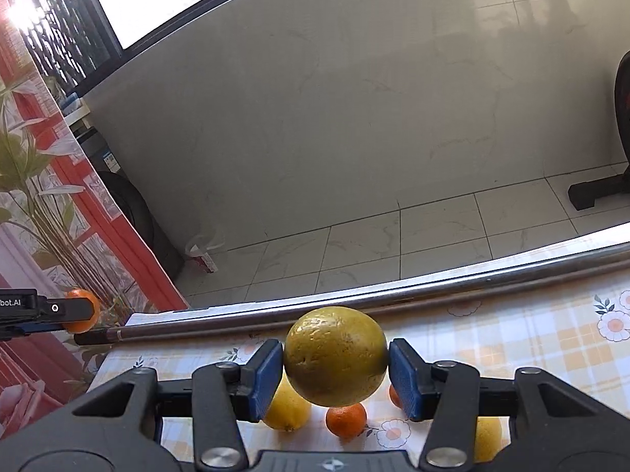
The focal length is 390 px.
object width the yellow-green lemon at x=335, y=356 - 3.4 centimetres.
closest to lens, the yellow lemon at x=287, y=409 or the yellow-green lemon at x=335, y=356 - The yellow-green lemon.
